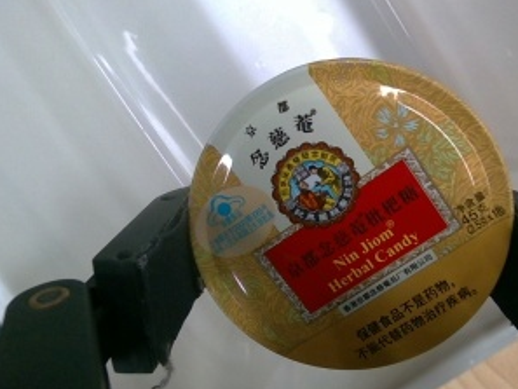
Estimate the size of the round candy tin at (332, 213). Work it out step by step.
True size ~ 6.2 cm
Opposite edges: (190, 213), (511, 213)
Size in the image = 511 - 190 = 321 px
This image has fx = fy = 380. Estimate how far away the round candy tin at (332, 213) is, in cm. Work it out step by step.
Depth = focal length * true size / size in the image = 380 * 6.2 / 321 = 7.3 cm
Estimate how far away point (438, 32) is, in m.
0.202
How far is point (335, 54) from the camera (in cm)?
20.3
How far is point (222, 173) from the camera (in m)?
0.070
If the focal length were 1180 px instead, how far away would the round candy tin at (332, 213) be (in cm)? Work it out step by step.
Depth = focal length * true size / size in the image = 1180 * 6.2 / 321 = 22.8 cm
